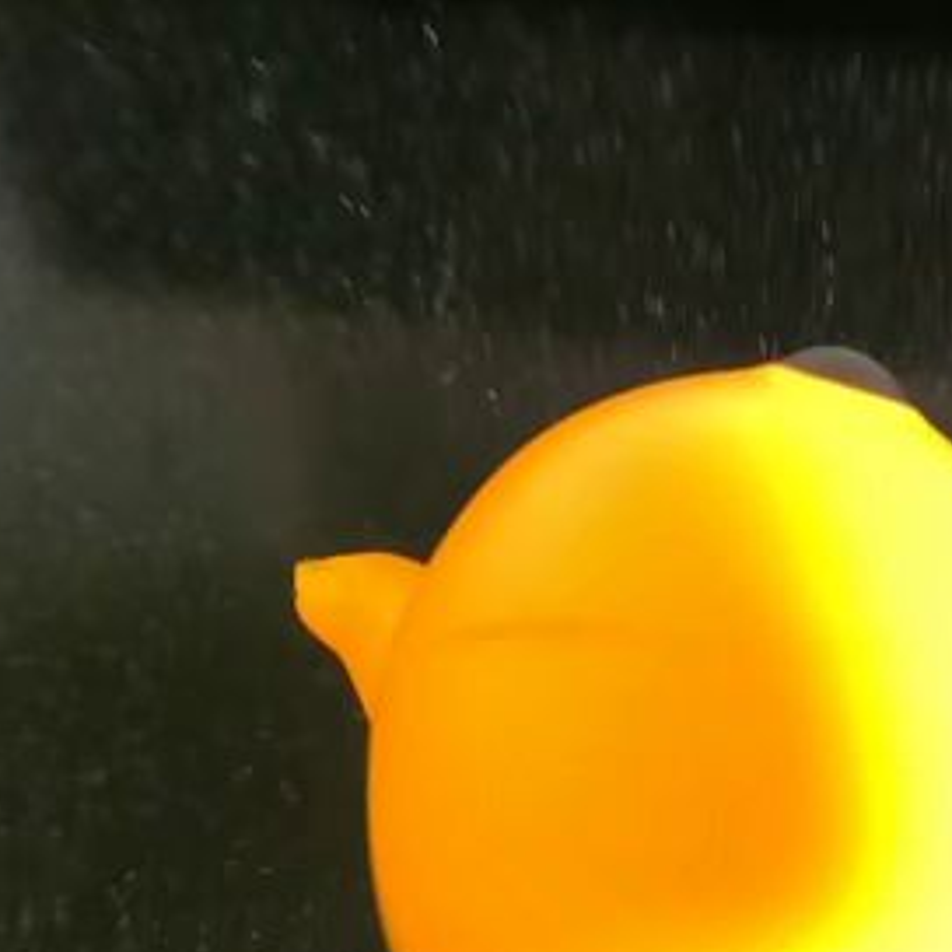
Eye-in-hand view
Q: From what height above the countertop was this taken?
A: 207 mm
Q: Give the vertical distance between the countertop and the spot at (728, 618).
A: 141 mm
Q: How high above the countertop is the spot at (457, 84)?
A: 0 mm
